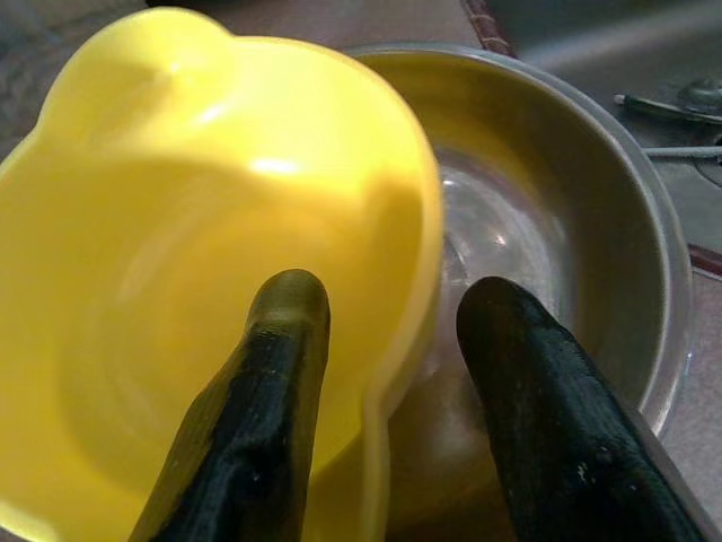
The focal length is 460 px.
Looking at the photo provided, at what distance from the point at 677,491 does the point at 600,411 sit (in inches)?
0.45

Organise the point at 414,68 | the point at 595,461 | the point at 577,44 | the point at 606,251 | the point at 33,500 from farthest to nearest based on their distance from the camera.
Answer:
the point at 577,44, the point at 414,68, the point at 606,251, the point at 33,500, the point at 595,461

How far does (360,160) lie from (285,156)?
0.029m

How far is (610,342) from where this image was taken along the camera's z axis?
11.2cm

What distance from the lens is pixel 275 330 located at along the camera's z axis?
0.247 ft

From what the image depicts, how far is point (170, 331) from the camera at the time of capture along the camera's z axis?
143 mm

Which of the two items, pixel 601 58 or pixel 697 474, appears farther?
pixel 601 58

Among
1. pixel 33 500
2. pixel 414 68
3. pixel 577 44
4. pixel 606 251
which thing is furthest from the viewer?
pixel 577 44

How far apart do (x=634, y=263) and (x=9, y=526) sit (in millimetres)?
149

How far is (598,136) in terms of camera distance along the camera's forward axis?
0.414 feet

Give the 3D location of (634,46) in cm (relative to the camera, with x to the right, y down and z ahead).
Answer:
(22.1, -18.2, 36.9)

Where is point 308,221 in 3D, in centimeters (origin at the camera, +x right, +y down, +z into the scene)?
(-1.8, -1.5, 14.6)

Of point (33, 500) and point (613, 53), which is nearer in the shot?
point (33, 500)

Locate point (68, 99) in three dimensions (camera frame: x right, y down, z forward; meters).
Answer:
(-0.084, -0.048, 0.127)

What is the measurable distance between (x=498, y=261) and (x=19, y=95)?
19.7 cm

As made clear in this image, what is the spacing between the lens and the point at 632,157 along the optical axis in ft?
0.396

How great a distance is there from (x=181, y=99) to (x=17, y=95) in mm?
95

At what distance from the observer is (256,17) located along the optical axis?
0.246m

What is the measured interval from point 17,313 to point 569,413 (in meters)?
0.141

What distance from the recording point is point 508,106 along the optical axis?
0.472 feet

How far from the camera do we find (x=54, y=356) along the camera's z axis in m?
0.129

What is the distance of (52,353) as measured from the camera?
129 millimetres

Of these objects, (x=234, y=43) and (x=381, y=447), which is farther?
(x=234, y=43)
